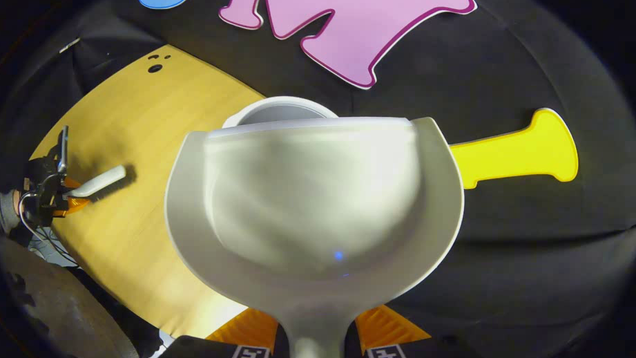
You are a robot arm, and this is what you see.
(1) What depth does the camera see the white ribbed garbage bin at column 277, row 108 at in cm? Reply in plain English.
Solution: It's roughly 36 cm from the lens.
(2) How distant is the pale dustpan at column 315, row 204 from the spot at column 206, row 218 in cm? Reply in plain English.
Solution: My estimate is 9 cm.
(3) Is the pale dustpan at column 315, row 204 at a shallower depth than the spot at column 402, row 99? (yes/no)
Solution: Yes.
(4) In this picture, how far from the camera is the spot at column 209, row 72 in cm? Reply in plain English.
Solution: Around 59 cm.
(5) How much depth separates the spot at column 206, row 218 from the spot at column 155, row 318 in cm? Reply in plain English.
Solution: 15 cm farther.
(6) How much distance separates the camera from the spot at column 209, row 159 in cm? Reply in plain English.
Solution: The camera is 17 cm from the spot at column 209, row 159.
